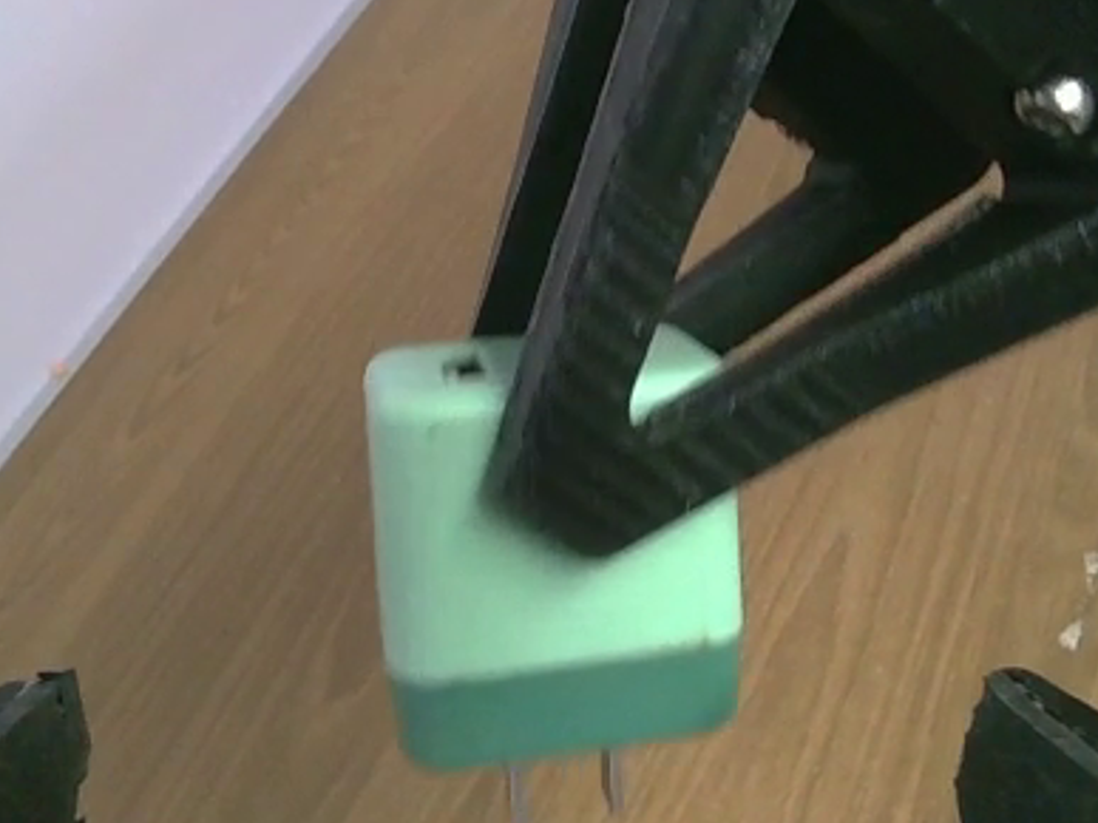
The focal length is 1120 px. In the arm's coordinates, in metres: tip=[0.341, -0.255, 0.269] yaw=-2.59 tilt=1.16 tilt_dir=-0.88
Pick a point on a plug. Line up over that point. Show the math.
Plug: at (554, 605)
Going straight down, the gripper lands: below the picture
Offset right in the picture ≈ 0.000 m
Offset up in the picture ≈ 0.021 m
Picture right, in the arm's axes = (cos(yaw), sin(yaw)) = (cos(-2.59), sin(-2.59)) = (-0.852, -0.524)
Picture up, in the arm's axes = (-sin(yaw), cos(yaw)) = (0.524, -0.852)
Move = offset right · picture right + offset up · picture up = 0.000 · (-0.852, -0.524) + 0.021 · (0.524, -0.852) = (0.011, -0.018) m
New position = tip + move = (0.341, -0.255) + (0.011, -0.018) = (0.352, -0.273) m
Length of the move = √(0.011² + (-0.018)²) = 0.021 m
Already lined up (within 0.02 m)? 0.021 ≥ 0.02, so no
